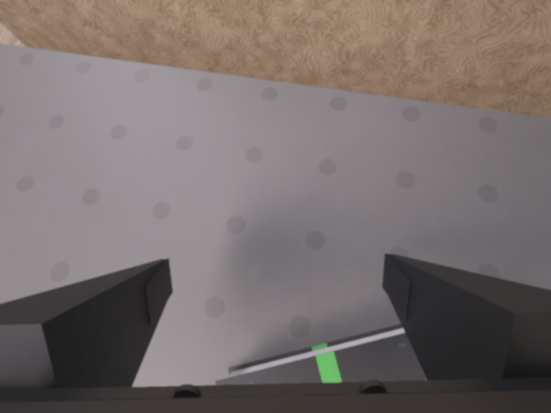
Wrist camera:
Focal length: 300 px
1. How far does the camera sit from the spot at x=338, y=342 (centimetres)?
14.2 cm.
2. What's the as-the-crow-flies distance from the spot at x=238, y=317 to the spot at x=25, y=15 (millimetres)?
769 mm.
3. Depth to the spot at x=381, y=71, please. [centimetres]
52.6 cm.
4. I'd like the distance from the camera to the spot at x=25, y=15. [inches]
22.8 in.
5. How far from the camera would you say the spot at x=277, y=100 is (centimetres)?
18.8 cm.
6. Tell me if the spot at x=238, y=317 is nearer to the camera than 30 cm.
Yes.
